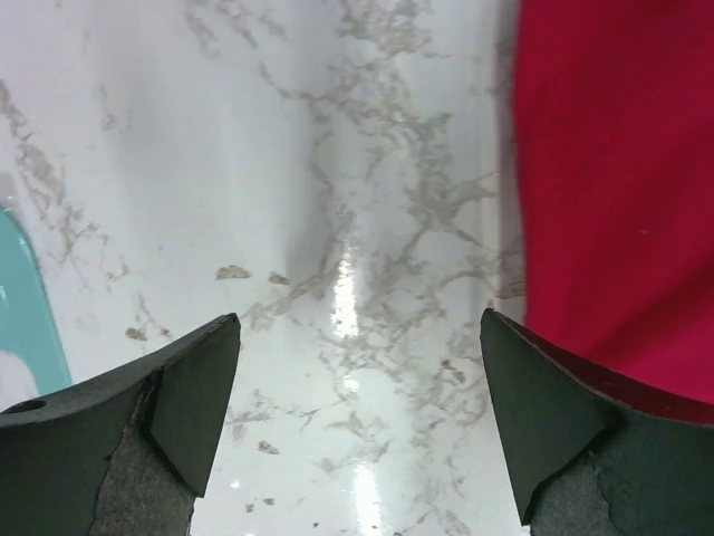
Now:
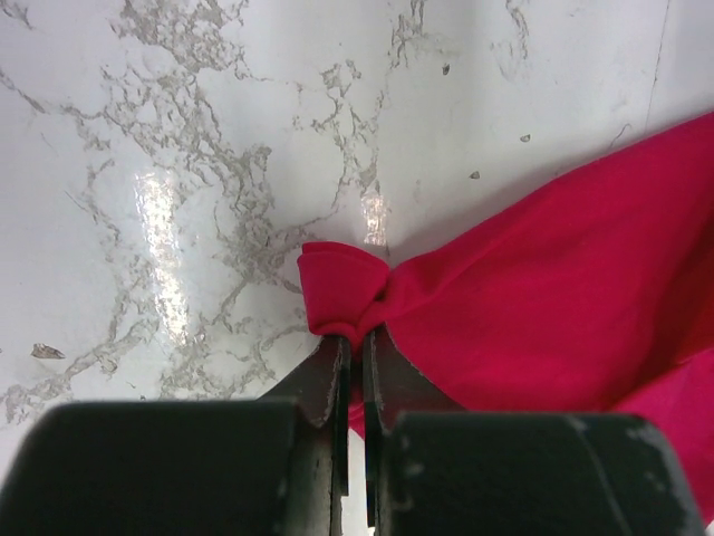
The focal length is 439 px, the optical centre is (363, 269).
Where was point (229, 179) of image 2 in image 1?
[415, 141]
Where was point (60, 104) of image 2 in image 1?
[300, 92]
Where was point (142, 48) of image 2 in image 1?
[354, 43]
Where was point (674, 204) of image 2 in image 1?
out of view
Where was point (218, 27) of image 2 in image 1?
[412, 18]
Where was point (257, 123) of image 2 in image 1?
[440, 93]
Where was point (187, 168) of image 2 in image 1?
[383, 134]
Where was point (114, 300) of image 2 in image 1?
[325, 241]
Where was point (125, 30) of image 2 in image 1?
[344, 31]
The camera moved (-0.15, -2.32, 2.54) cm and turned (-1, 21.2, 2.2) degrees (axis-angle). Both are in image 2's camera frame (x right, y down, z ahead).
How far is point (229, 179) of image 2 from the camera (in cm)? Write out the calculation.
Same point in image 1: (415, 141)
Lens distortion: small
With the camera's turn undone = (415, 141) rotated by (1, -21.2, -2.2) degrees = (244, 130)
Disparity in y = 130 - 179 = -49 px
Pixels from centre = 130 - 269 = -139 px
Depth = (focal length * move down - pixels from centre * move ahead) / disparity = (439 * (-2.32) - (-139) * 2.54) / (-49) = (-1018.48 - (-353.06)) / (-49) = -665.42 / (-49) = 13.6 cm
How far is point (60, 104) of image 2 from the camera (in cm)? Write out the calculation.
Same point in image 1: (300, 92)
Lens distortion: small
With the camera's turn undone = (300, 92) rotated by (1, -21.2, -2.2) degrees = (106, 64)
Disparity in x = 106 - 60 = 46 px
Pixels from centre = 106 - 363 = -257 px
Depth = (focal length * move right - pixels from centre * move ahead) / disparity = (439 * (-0.15) - (-257) * 2.54) / 46 = (-65.85 - (-652.78)) / 46 = 586.93 / 46 = 12.8 cm
